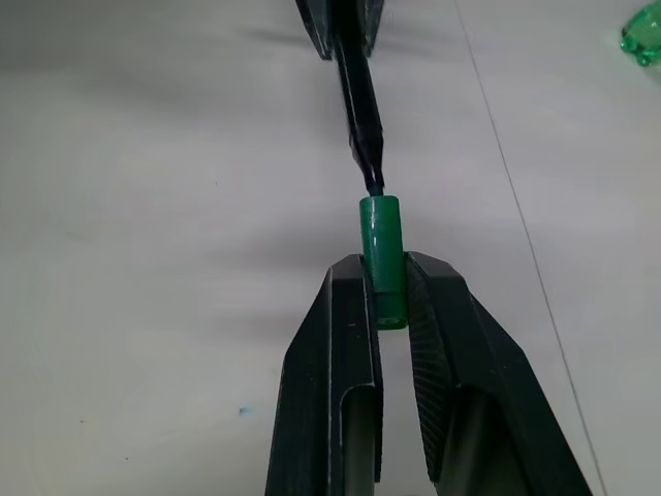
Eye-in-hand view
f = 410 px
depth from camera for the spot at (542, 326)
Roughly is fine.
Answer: about 11in
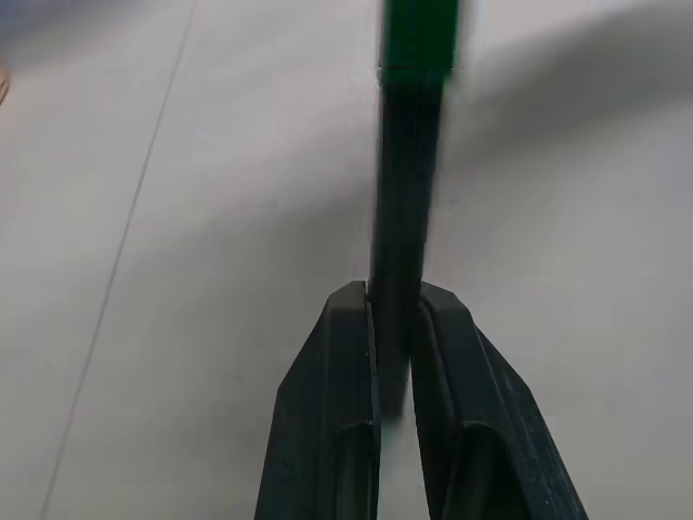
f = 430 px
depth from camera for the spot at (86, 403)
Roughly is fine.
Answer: about 8in
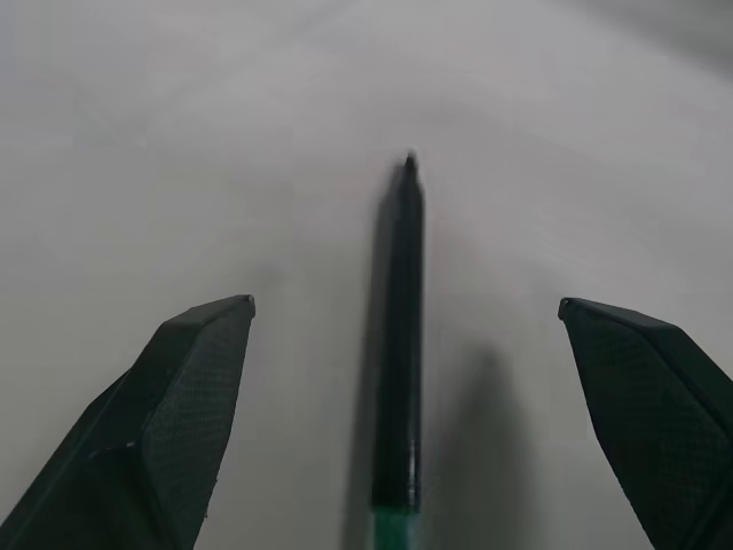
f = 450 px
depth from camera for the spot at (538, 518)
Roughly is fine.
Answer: about 3in
